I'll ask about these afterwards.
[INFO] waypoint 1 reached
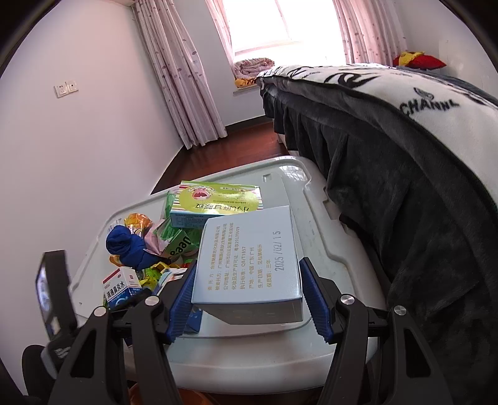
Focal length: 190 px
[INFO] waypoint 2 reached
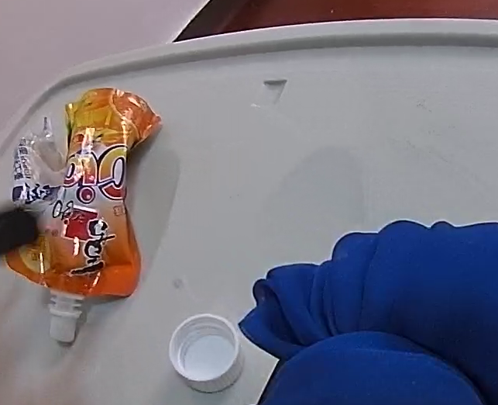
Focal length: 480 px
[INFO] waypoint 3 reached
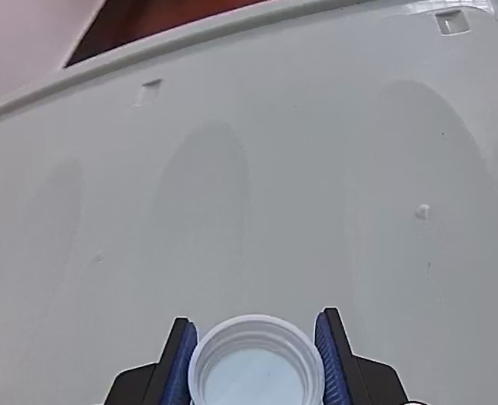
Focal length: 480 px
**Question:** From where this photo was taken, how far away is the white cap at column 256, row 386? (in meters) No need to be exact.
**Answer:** 0.10 m

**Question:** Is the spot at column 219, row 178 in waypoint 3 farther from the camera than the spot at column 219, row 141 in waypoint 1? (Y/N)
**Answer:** N

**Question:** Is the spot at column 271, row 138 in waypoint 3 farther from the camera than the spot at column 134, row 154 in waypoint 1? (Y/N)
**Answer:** N

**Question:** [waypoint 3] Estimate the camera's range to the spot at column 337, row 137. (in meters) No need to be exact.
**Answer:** 0.26 m

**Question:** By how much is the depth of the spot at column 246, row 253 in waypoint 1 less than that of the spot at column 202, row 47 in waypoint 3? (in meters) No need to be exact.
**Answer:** 0.26 m

